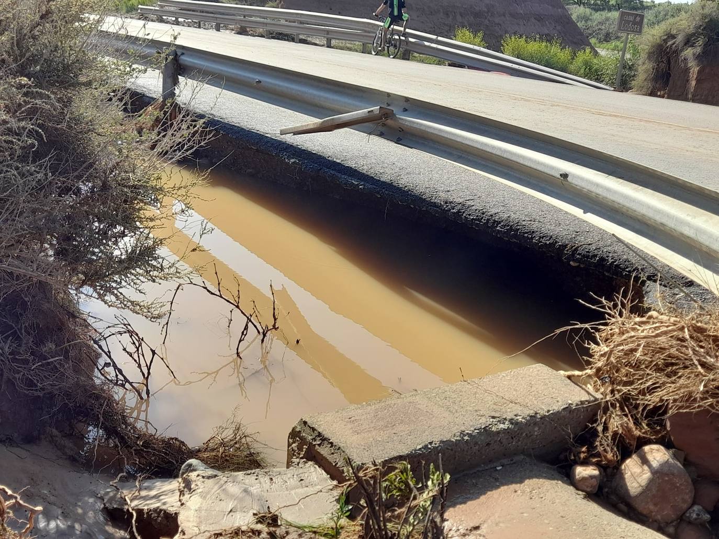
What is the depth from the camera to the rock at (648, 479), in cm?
254.5
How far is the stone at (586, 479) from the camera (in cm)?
262.5
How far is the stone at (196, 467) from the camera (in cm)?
264.1
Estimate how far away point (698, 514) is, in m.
2.537
